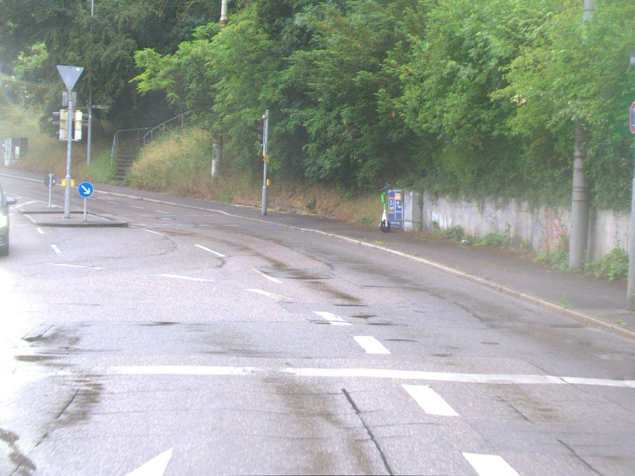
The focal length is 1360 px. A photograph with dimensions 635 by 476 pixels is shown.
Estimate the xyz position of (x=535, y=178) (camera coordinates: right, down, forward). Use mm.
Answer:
(4695, -1278, 29218)

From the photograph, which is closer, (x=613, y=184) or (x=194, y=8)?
(x=613, y=184)

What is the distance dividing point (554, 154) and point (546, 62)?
1.97 meters

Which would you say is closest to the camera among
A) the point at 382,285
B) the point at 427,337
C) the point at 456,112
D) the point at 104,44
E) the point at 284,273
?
the point at 427,337

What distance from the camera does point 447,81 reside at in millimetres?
29663

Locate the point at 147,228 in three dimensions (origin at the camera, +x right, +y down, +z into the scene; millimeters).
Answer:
(-4450, -249, 35568)

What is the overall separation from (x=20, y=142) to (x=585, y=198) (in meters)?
48.0

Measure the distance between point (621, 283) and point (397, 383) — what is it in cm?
1171

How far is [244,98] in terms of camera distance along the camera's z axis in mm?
43334

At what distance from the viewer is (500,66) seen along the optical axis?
2831 centimetres

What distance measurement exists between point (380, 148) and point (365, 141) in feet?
9.23

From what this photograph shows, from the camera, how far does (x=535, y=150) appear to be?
29.0 metres

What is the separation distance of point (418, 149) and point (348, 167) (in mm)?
5414

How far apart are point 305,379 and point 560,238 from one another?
1652 centimetres

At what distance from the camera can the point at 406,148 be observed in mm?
36621

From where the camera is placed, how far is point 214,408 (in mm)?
9892

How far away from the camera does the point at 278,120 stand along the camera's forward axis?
140 ft

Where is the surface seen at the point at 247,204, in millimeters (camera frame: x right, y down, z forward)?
(-2391, -1145, 46556)

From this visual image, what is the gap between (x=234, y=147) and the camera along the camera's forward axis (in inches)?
2024

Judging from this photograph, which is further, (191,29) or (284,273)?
(191,29)

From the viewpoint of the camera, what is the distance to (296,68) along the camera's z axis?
4359 centimetres

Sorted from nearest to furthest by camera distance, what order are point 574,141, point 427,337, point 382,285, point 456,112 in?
point 427,337 < point 382,285 < point 574,141 < point 456,112

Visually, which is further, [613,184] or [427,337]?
[613,184]
